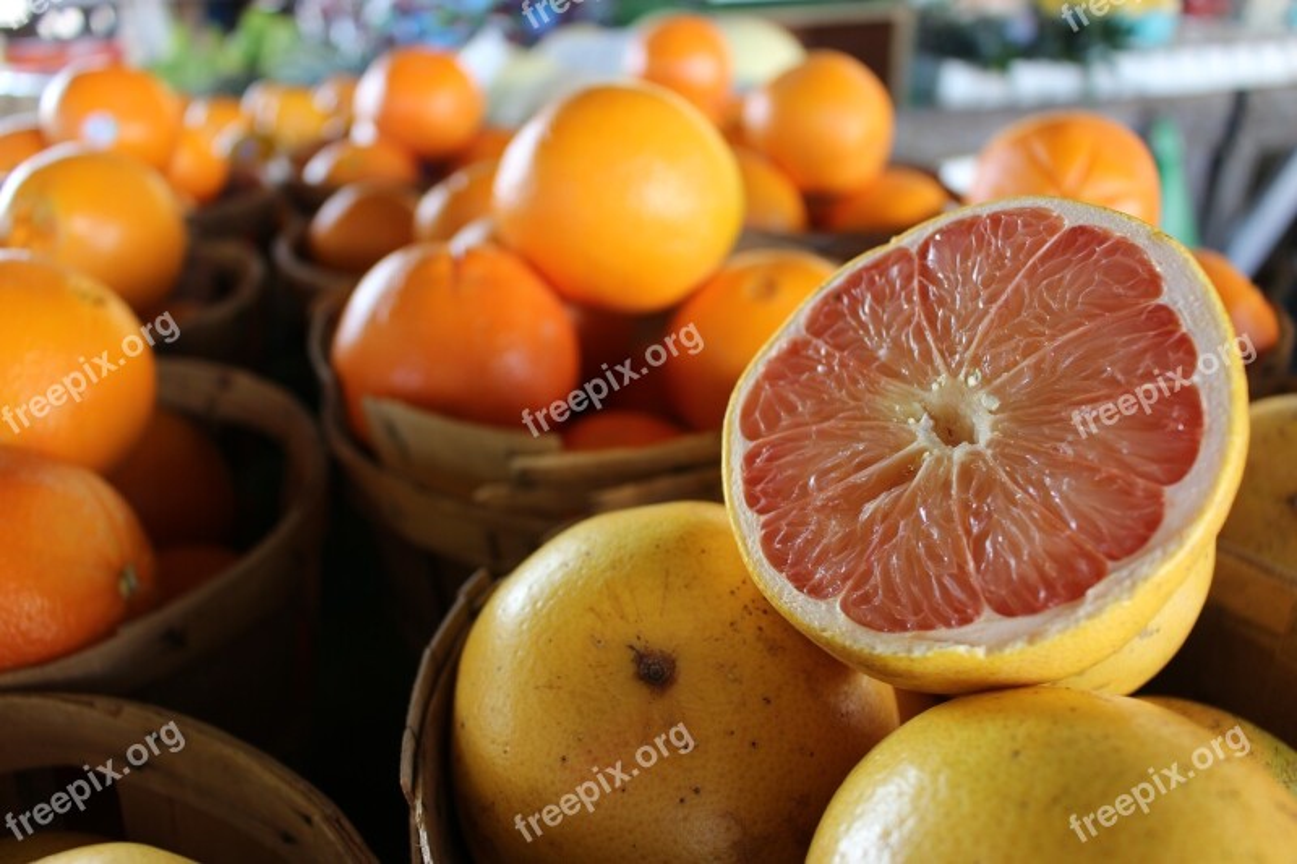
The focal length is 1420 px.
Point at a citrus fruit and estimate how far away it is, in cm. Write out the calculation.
Pixel: (993, 446)
Edges: (764, 587), (1216, 305)
Apparent span = √((1216 - 764)² + (587 - 305)²) = 533 px
Real span ≈ 11.0 cm
Depth = focal length × real span / apparent span = 1420 × 11.0 / 533 = 29.3 cm
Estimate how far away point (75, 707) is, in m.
0.359
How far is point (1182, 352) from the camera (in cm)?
28.0
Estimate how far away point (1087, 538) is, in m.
0.276
